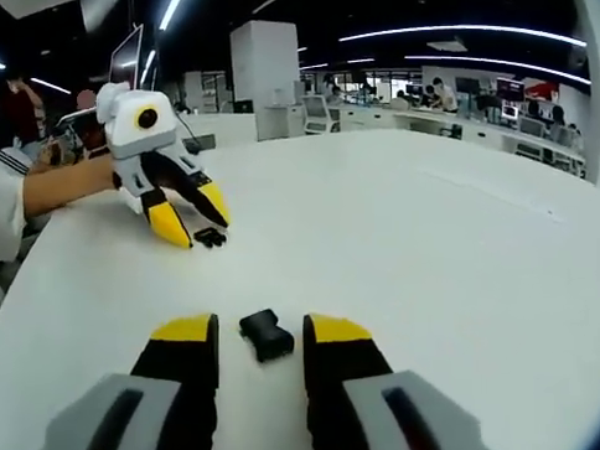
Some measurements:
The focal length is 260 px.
If I'm looking through this camera, how far away is pixel (x=249, y=370)?
A: 524 millimetres B: 116 millimetres C: 246 millimetres
-> B: 116 millimetres
Tell me the distance between the camera and pixel (x=150, y=108).
A: 124 millimetres B: 216 millimetres
-> B: 216 millimetres
Tell me the distance from the viewpoint to pixel (x=78, y=388).
A: 157 millimetres B: 78 millimetres
-> B: 78 millimetres
